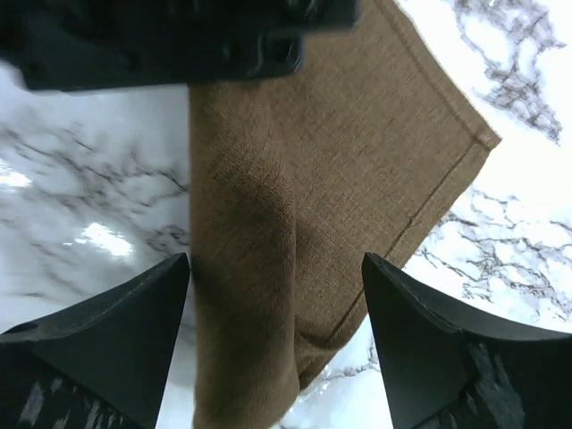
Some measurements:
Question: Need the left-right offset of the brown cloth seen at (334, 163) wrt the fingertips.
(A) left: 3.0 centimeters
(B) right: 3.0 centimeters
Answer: B

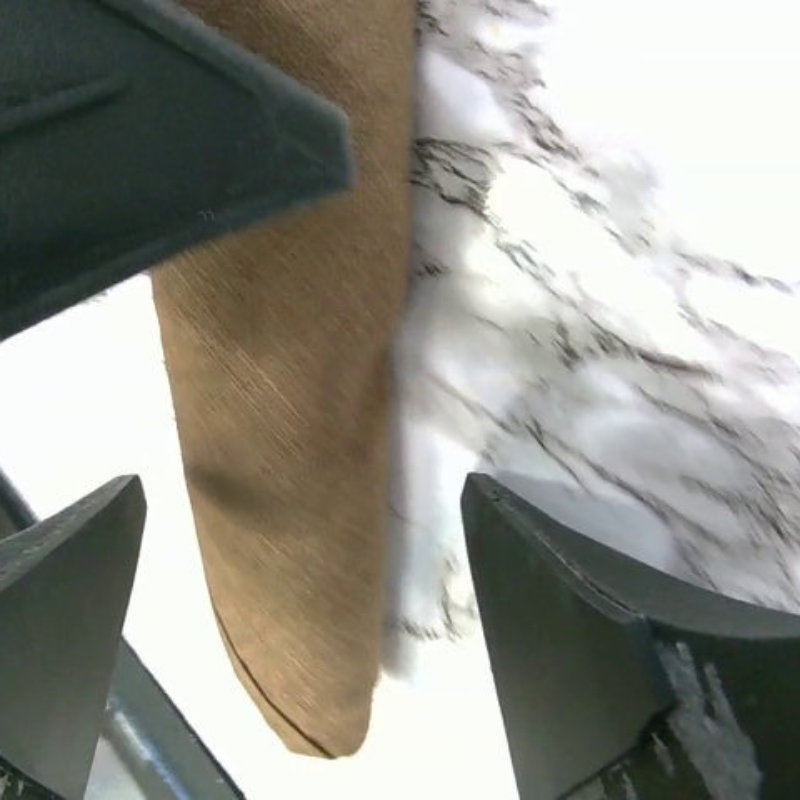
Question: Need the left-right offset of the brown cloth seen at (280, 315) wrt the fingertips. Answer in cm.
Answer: left: 0.3 centimeters

